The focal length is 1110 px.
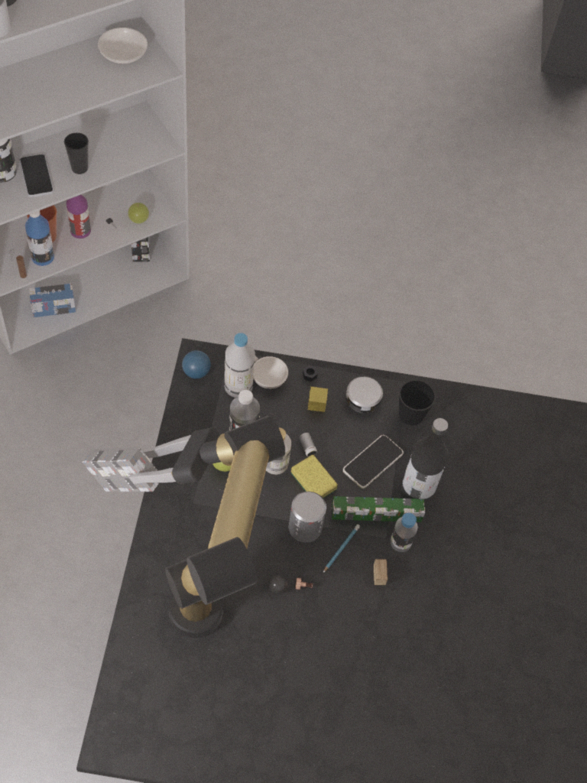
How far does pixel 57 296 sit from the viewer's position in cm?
357.0

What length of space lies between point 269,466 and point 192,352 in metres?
0.34

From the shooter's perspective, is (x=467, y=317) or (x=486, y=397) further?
(x=467, y=317)

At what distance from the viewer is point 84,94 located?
2931 millimetres

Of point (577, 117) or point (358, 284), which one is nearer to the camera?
point (358, 284)

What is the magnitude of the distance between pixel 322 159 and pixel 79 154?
1235mm

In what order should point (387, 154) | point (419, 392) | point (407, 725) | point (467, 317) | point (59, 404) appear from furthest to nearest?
point (387, 154) → point (467, 317) → point (59, 404) → point (419, 392) → point (407, 725)

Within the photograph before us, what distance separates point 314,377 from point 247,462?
0.62 meters

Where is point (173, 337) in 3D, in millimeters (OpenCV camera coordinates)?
(-390, -176, 3617)

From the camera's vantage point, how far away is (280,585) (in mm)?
2340

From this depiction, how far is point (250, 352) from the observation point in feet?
8.23

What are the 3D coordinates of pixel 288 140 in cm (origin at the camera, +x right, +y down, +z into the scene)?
(-1.9, -93.6, 413.1)

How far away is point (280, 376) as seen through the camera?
8.716 ft

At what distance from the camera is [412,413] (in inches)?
100.57

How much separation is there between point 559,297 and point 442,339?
1.526ft

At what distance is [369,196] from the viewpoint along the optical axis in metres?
4.01

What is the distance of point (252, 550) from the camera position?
2.42 m
